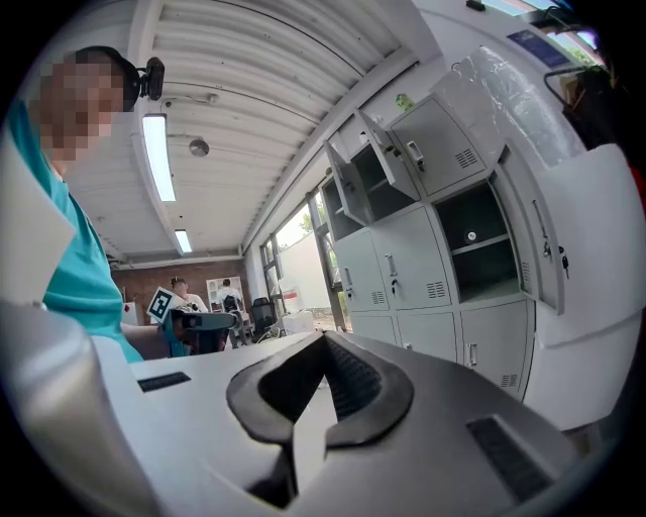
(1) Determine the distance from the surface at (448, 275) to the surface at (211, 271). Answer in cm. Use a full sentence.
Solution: The vector from the surface at (448, 275) to the surface at (211, 271) has a length of 531 cm.
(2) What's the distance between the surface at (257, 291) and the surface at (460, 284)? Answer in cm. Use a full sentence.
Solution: The vector from the surface at (257, 291) to the surface at (460, 284) has a length of 431 cm.
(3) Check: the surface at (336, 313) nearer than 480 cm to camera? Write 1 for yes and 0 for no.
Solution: 1
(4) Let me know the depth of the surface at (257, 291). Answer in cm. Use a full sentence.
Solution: In camera coordinates, the surface at (257, 291) has a depth of 401 cm.
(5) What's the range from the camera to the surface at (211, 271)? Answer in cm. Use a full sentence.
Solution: In this image, the depth of the surface at (211, 271) is roughly 403 cm.
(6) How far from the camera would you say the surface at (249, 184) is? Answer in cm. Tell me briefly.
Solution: The surface at (249, 184) is at a depth of 216 cm.
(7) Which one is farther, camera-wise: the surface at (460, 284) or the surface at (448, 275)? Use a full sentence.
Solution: In terms of distance to the camera, between the surface at (460, 284) and the surface at (448, 275) the larger belongs to the surface at (460, 284).
